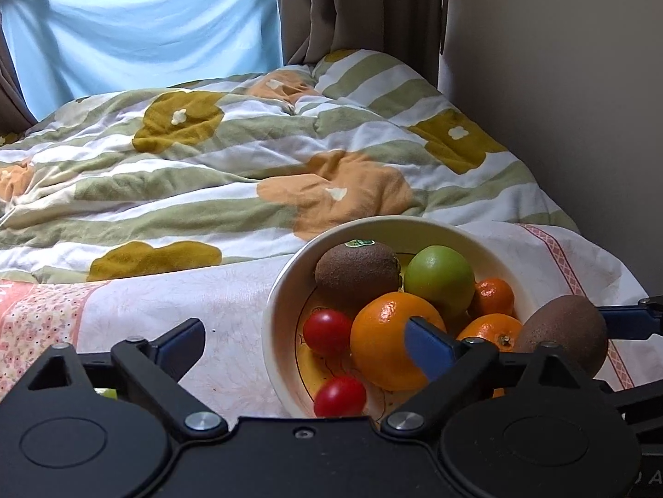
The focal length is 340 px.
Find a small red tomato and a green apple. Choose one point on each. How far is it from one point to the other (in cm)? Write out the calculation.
Small red tomato: pixel (326, 331), depth ≈ 21.6 cm
Green apple: pixel (438, 274), depth ≈ 21.5 cm
Offset across the image ≈ 8.3 cm
Depth offset = 21.6 - 21.5 = 0.1 cm
Total distance = sqrt(offset across the image^2 + depth offset^2) = sqrt(8.3^2 + 0.1^2) = 8.3 cm
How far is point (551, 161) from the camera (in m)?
0.748
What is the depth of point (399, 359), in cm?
17.9
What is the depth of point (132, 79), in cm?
115.8
